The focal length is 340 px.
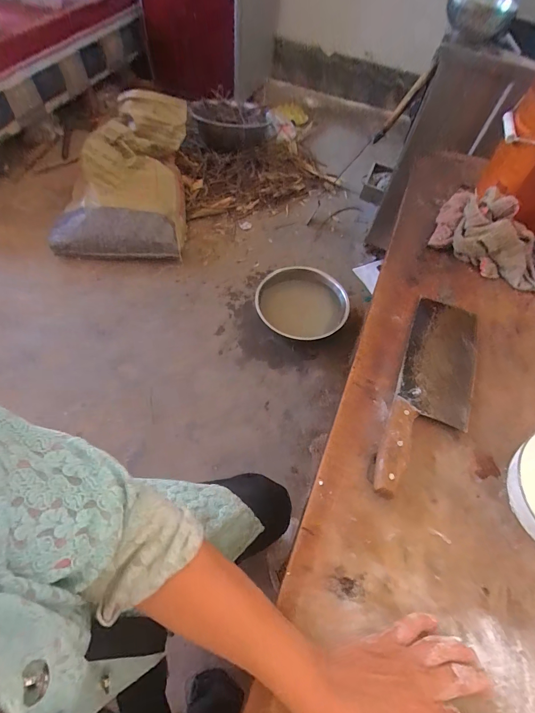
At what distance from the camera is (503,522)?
37.2 cm

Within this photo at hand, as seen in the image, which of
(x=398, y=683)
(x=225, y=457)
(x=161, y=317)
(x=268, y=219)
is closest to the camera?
(x=398, y=683)

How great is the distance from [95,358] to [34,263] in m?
0.574

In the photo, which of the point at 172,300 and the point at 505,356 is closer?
the point at 505,356

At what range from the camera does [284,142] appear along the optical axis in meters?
1.402

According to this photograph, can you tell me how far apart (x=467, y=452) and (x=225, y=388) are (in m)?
0.760

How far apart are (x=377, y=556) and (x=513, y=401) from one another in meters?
0.276

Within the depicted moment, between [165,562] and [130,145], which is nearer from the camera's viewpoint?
[165,562]

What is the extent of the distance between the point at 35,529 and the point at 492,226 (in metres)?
0.660

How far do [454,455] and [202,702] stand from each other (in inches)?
27.95

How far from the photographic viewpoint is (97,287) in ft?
4.221

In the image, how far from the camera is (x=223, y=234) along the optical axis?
4.272 ft

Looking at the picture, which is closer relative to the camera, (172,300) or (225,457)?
(225,457)

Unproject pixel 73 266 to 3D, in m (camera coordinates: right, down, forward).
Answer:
(-0.733, -0.339, 1.306)

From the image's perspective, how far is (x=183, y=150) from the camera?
1.287 m

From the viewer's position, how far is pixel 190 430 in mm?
1033

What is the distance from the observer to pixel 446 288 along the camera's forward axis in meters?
0.541

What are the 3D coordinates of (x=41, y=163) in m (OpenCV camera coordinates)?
(-0.978, -0.831, 1.502)

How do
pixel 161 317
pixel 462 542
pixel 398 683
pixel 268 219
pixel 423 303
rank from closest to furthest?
1. pixel 398 683
2. pixel 462 542
3. pixel 423 303
4. pixel 161 317
5. pixel 268 219

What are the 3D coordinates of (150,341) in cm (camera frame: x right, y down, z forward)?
(-38.4, -5.0, 113.1)

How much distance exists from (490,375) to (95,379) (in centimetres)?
105.7

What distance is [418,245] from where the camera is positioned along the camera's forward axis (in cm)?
58.8

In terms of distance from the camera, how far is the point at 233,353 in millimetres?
1147
